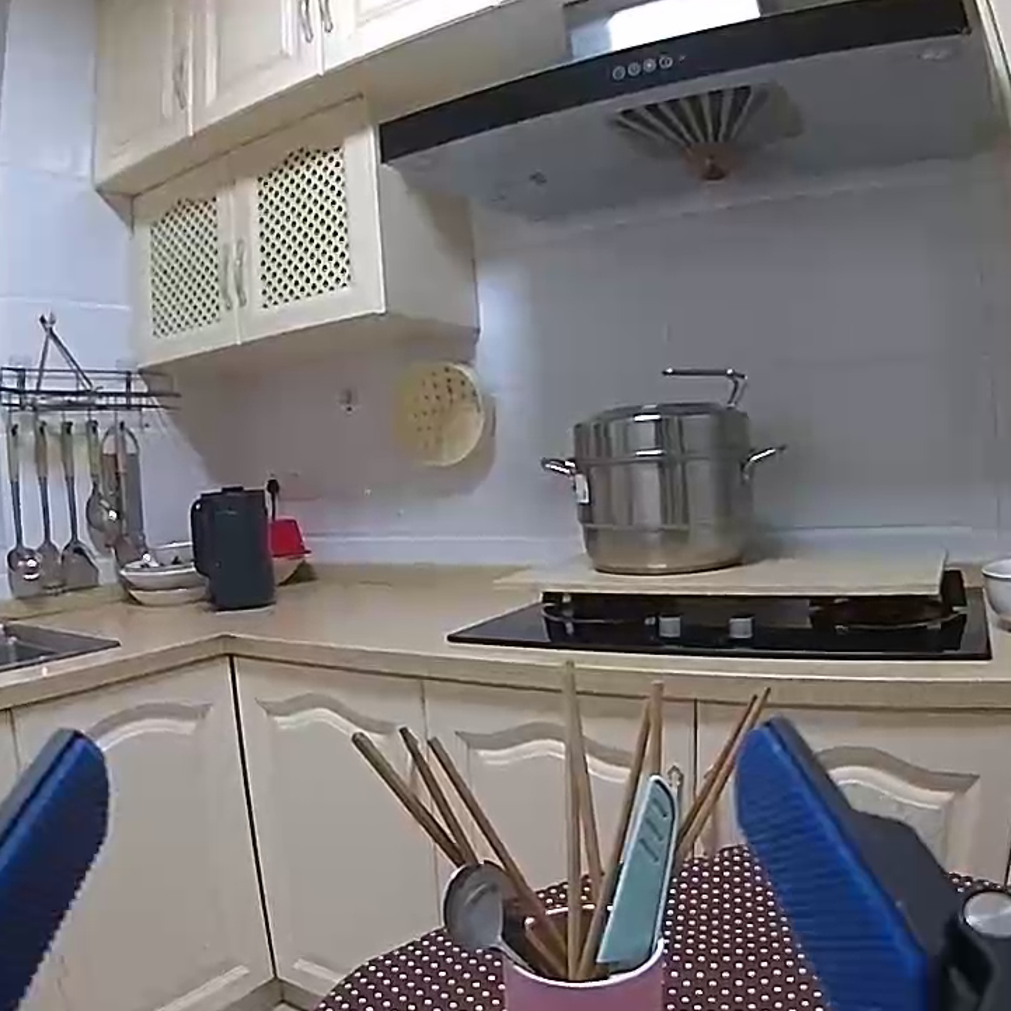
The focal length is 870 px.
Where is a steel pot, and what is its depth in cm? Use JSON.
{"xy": [665, 491], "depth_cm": 120.3}
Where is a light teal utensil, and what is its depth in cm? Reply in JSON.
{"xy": [640, 877], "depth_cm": 37.1}
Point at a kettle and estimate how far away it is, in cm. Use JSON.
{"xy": [233, 550], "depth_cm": 168.4}
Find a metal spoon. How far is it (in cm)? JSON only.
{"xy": [476, 900], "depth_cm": 34.8}
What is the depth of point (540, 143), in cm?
128.1
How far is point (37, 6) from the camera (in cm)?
169.7
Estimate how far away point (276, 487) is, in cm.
205.3
